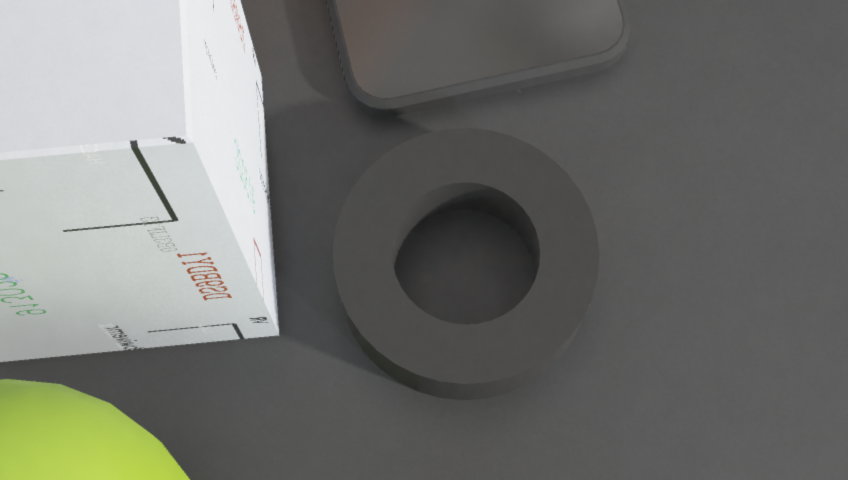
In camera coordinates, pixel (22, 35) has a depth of 20 cm.
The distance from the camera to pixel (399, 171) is 31 cm.
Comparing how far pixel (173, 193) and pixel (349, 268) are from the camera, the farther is pixel (349, 268).
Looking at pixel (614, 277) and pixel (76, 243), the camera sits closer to pixel (76, 243).
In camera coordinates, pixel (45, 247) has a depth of 24 cm.
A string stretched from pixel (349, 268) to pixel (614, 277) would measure 6 cm.
